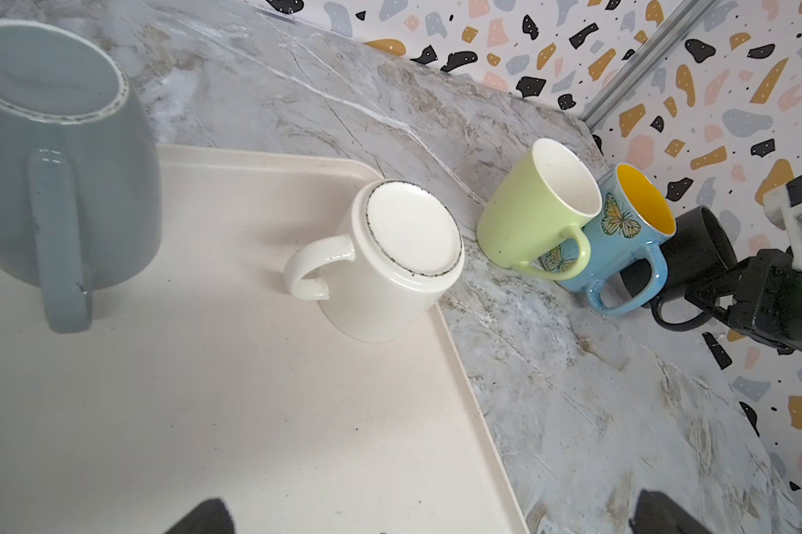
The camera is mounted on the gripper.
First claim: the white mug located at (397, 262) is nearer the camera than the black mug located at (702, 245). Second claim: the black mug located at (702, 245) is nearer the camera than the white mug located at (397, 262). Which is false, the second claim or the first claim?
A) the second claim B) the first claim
A) the second claim
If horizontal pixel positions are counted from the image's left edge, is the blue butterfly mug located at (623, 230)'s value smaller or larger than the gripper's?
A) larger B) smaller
A) larger
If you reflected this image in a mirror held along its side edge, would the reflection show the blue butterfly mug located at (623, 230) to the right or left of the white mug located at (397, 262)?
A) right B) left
B) left
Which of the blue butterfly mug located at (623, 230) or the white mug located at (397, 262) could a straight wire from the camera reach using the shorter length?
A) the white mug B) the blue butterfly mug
A) the white mug
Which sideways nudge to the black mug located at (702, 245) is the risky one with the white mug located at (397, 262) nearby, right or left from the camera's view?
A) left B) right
A) left
